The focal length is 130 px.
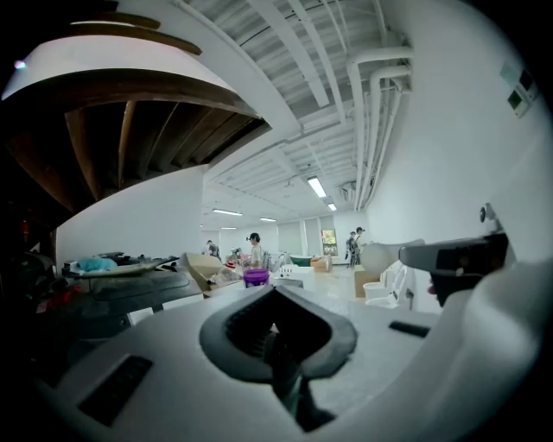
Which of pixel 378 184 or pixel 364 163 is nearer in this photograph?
pixel 364 163

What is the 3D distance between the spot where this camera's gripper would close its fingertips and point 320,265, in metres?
5.39

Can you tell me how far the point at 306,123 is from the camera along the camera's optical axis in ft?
3.90

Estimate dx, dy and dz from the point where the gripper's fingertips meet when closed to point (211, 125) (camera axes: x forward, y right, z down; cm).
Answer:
(83.7, -57.1, -91.0)

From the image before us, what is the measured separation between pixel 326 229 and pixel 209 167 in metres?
4.96

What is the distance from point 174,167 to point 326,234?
5.49 metres

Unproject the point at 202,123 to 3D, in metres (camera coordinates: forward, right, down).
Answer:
(0.896, -0.626, -0.860)

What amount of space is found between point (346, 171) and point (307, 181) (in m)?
0.94

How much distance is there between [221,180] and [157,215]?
1.69m

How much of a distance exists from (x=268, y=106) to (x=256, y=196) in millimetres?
2911

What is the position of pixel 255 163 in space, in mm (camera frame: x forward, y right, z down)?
(2224, -340, -1038)

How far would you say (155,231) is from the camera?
120.3 cm

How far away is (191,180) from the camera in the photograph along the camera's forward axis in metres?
1.70

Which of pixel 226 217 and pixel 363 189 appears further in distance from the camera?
pixel 226 217

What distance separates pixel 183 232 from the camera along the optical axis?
1.54 meters

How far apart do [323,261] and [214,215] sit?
4.67 meters

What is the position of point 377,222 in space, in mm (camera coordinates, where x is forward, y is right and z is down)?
(3177, 2957, 39)

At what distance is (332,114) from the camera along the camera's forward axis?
1.21 m

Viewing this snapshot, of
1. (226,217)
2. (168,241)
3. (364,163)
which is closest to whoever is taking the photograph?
(168,241)

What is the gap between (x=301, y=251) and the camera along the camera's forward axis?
5.80 metres

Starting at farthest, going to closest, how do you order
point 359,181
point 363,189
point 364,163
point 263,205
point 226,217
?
point 226,217
point 263,205
point 363,189
point 359,181
point 364,163

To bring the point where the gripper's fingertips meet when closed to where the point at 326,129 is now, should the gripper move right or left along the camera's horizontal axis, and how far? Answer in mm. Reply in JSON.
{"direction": "right", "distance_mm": 530}

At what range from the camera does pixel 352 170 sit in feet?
8.46

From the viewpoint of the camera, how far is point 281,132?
1.27 meters

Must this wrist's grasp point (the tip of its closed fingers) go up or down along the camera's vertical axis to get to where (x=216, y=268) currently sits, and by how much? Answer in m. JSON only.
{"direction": "down", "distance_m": 0.622}

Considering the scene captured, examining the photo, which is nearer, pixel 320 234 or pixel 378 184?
pixel 378 184

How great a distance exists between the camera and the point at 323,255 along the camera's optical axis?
17.554 feet
